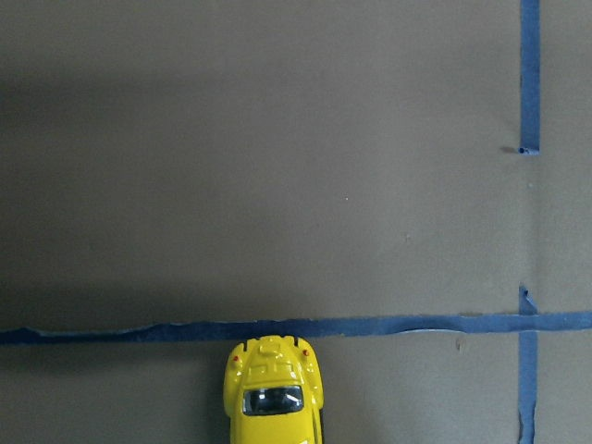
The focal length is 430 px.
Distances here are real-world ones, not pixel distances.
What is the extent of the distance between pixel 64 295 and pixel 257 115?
0.136 metres

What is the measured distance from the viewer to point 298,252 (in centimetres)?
22.2

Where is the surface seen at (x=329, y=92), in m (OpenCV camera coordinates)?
(0.017, -0.066, 0.220)

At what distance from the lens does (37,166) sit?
0.718 feet

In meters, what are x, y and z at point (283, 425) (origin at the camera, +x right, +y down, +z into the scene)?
(-0.006, 0.089, 0.185)

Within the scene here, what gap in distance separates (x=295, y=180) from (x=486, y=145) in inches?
3.97

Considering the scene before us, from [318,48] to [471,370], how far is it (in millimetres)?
185

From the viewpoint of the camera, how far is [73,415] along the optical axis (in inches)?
8.66

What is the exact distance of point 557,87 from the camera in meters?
0.222

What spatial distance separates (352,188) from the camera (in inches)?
8.73

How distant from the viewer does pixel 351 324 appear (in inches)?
8.76

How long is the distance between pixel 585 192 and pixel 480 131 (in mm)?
65

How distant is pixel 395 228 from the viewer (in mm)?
222

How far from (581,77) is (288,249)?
0.178 m

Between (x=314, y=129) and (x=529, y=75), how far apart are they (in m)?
0.116

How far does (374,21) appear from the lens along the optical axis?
0.221 metres

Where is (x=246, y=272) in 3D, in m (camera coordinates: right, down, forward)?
(-0.026, 0.027, 0.221)

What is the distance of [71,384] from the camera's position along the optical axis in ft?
0.722
